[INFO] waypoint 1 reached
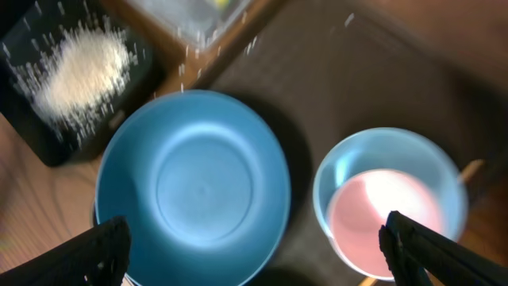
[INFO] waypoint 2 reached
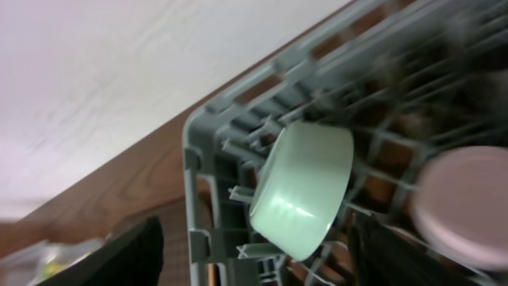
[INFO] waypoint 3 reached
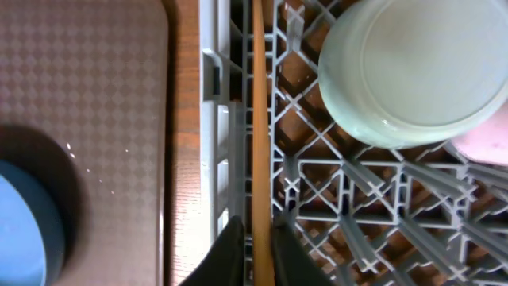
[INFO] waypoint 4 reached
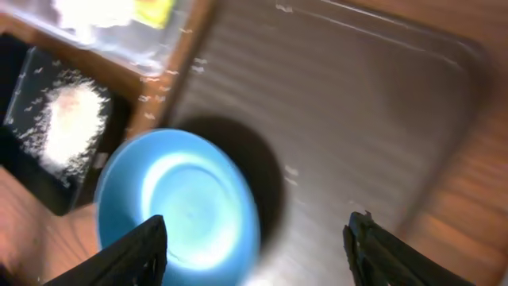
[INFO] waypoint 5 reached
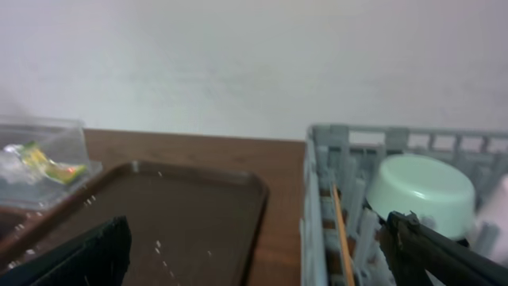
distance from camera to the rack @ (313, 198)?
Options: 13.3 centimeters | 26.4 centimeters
26.4 centimeters
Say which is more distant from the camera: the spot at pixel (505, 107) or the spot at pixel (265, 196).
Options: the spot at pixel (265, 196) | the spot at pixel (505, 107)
the spot at pixel (505, 107)
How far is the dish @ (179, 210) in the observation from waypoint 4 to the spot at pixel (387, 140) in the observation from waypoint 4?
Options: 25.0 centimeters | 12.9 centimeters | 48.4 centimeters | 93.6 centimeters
25.0 centimeters
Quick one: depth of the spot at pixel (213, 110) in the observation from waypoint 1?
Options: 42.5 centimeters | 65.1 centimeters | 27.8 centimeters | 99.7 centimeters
27.8 centimeters
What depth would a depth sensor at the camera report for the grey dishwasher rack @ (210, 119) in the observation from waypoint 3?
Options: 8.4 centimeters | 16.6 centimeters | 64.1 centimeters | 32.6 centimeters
16.6 centimeters
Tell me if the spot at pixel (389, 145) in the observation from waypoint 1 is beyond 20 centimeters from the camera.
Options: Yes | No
Yes
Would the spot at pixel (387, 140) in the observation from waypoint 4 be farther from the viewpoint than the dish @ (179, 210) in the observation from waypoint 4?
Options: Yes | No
No
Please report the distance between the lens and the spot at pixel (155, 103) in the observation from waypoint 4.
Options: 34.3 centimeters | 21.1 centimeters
34.3 centimeters
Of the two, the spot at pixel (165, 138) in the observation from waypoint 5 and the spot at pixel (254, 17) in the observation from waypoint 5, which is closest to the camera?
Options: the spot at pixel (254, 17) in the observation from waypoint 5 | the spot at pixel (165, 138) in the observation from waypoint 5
the spot at pixel (254, 17) in the observation from waypoint 5
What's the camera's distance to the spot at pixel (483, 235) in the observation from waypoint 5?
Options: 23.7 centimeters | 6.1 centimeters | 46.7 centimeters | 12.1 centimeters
23.7 centimeters
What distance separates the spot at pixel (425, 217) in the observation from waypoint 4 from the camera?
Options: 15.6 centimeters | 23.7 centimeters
23.7 centimeters
